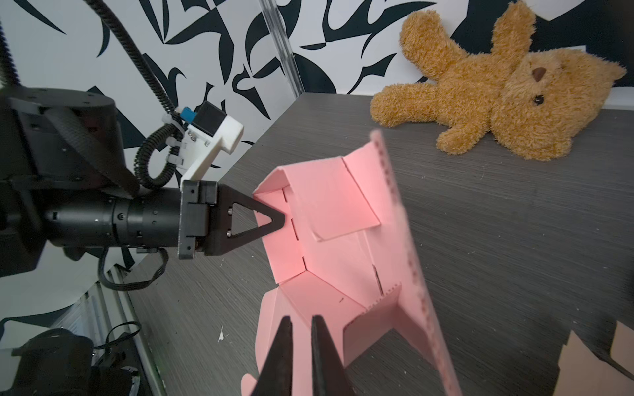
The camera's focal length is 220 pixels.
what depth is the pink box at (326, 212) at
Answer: Depth: 0.11 meters.
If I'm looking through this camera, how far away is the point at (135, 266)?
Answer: It's roughly 0.53 meters from the lens.
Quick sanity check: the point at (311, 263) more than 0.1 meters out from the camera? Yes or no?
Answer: yes
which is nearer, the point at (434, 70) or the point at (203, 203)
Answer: The point at (203, 203) is closer to the camera.
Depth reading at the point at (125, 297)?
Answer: I'd say 0.48 meters.
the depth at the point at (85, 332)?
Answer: Close to 0.46 meters.
